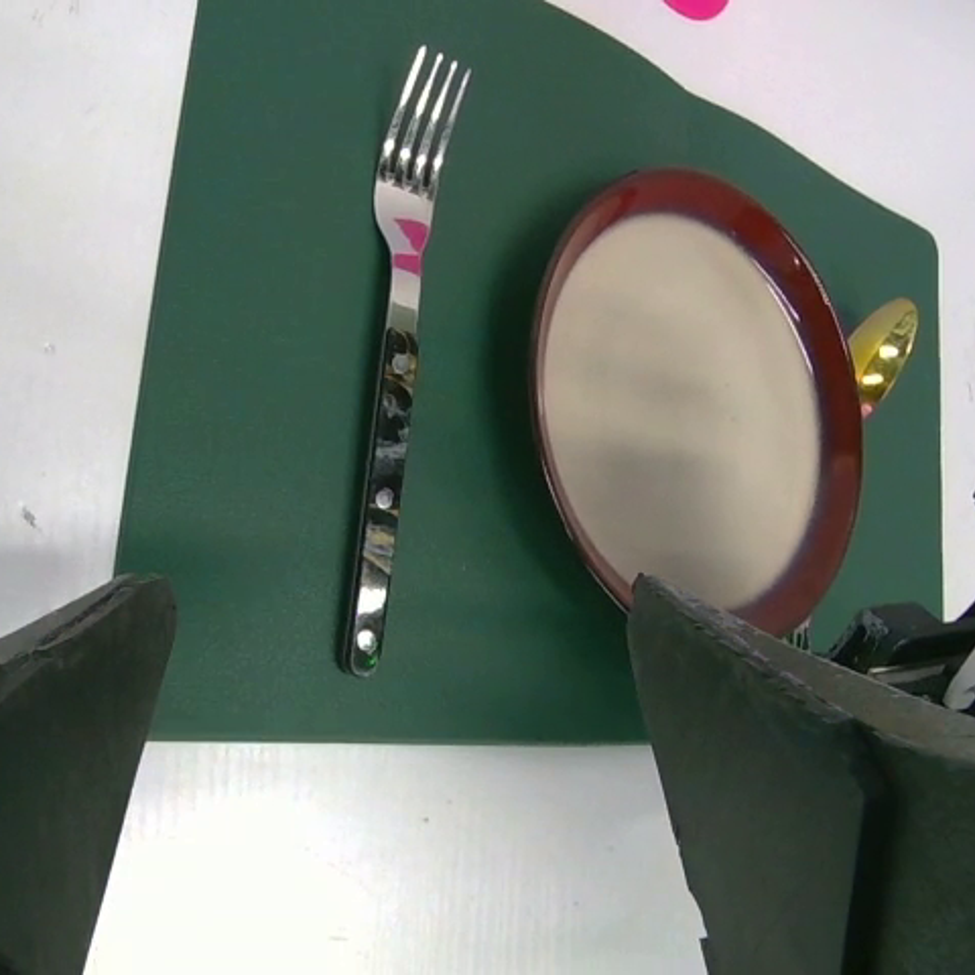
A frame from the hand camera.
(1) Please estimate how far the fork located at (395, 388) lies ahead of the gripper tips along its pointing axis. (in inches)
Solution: 4.6 inches.
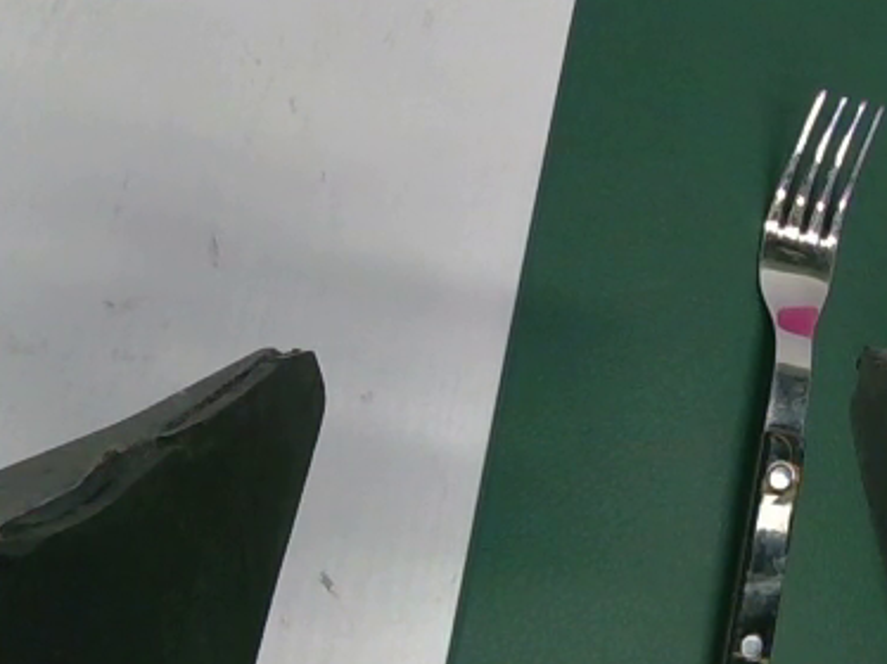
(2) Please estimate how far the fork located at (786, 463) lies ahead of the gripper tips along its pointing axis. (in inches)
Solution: 1.7 inches.
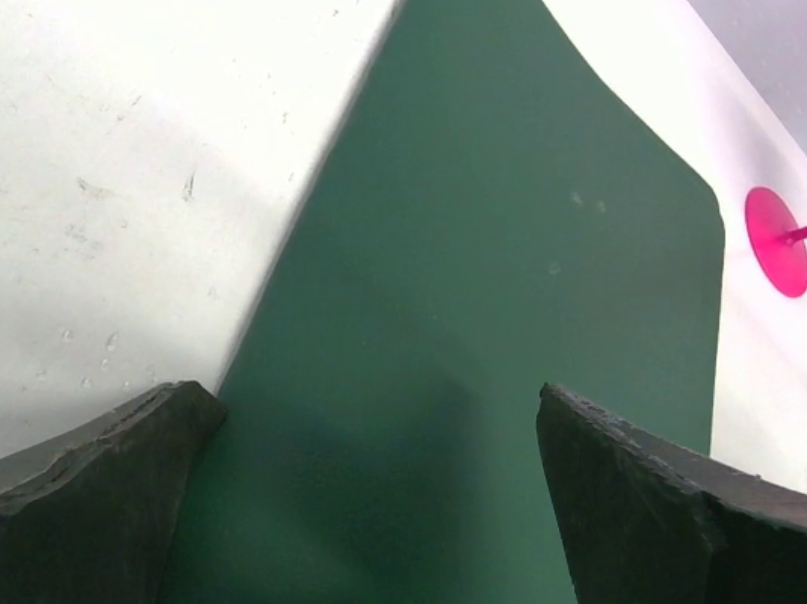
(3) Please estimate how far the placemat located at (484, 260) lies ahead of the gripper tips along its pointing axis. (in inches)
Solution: 3.0 inches.
